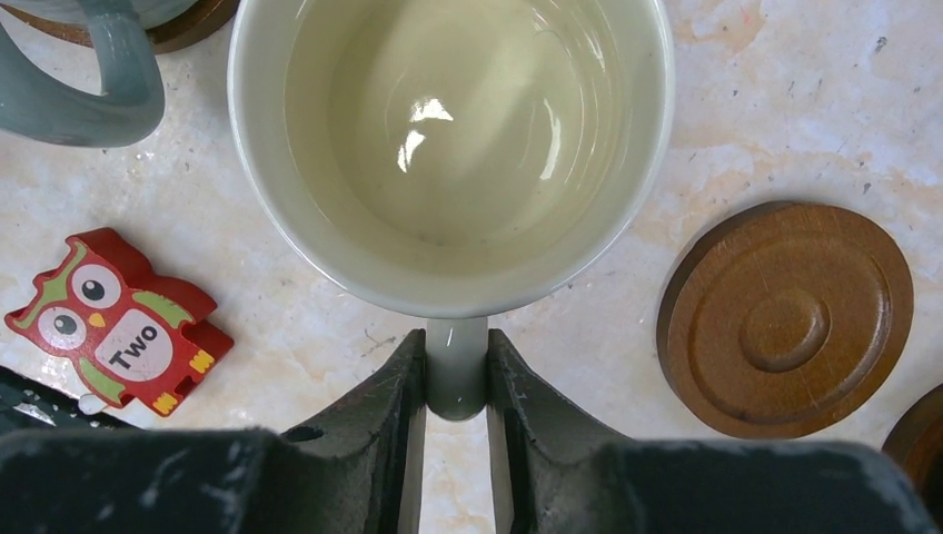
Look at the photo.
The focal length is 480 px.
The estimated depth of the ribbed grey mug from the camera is 0.111 meters.
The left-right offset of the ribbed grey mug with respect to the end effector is 0.093 meters to the left.
